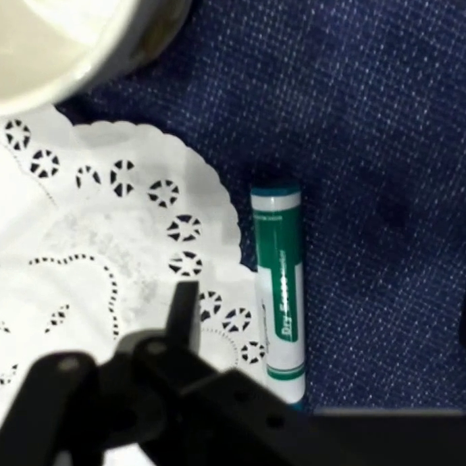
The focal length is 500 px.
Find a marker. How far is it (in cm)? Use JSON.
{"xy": [280, 282], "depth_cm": 19.7}
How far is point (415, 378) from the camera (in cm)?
22.2
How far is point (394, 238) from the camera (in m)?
0.202
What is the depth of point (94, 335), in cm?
23.2
